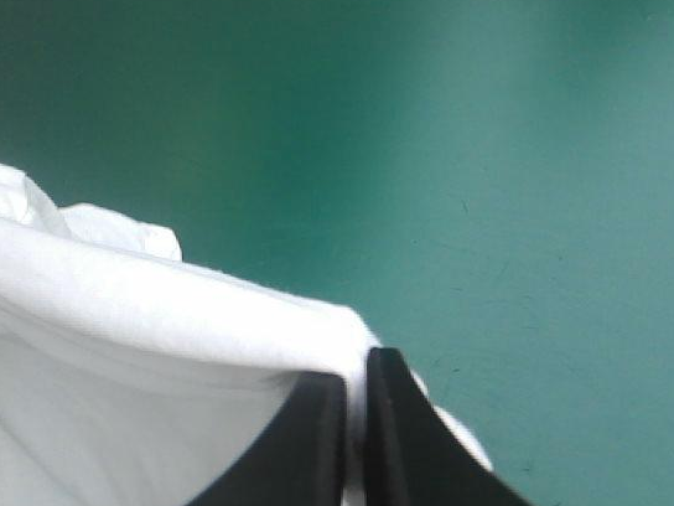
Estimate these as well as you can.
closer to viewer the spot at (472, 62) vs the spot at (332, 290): The spot at (332, 290).
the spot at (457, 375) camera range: 39 centimeters.
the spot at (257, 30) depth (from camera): 55 centimeters.
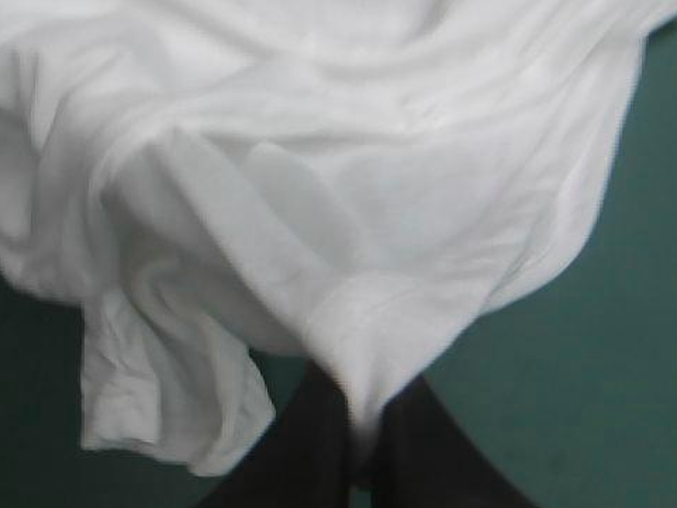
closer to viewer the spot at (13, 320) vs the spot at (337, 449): The spot at (337, 449).
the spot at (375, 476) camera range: 10 centimeters.
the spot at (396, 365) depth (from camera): 11 centimeters.
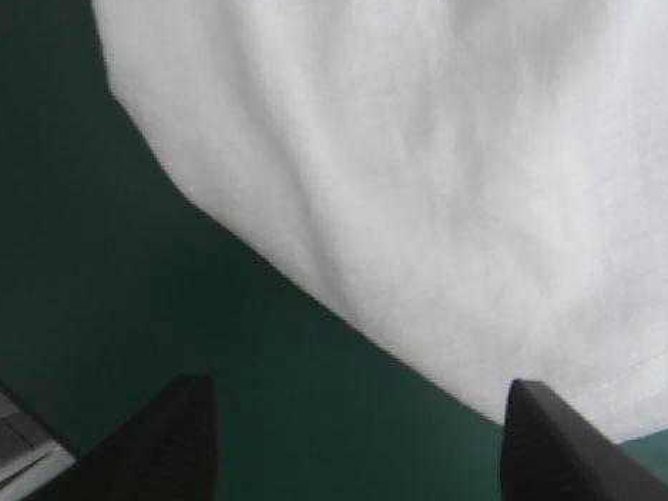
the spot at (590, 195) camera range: 16 centimeters.
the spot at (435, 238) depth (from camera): 17 centimeters.
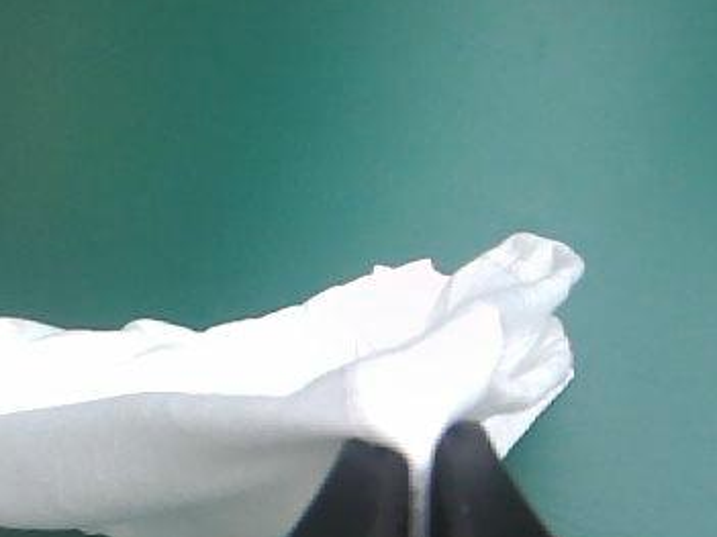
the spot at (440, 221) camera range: 45 centimeters.
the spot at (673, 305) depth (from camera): 42 centimeters.
